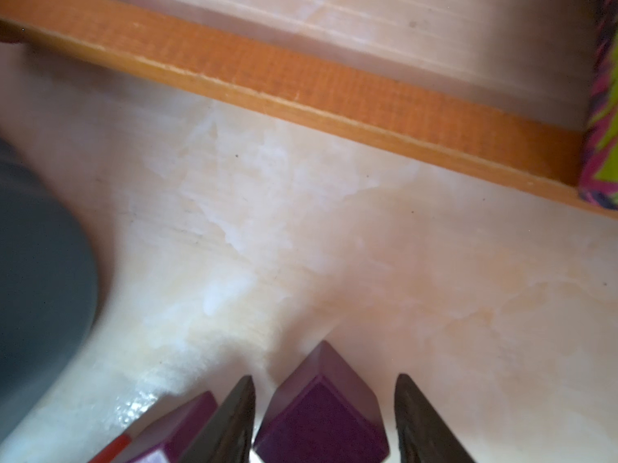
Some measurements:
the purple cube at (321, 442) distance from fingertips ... 19 mm
